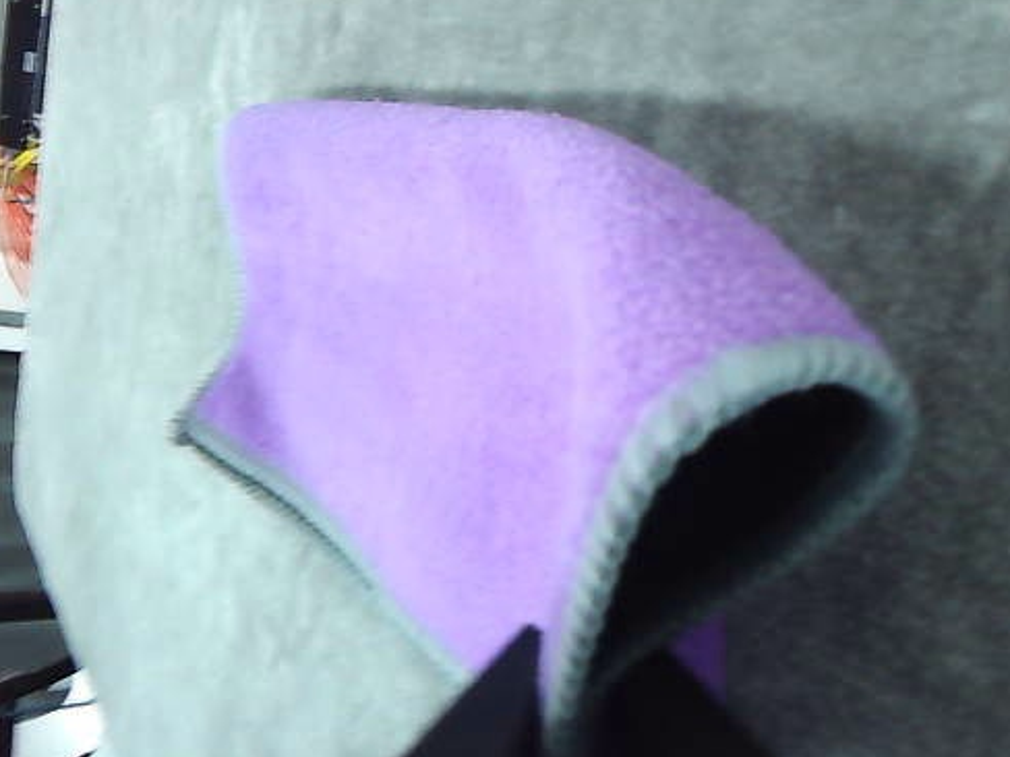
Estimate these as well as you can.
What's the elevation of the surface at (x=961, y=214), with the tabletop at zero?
0.0 in.
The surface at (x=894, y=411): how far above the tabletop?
0.8 in.
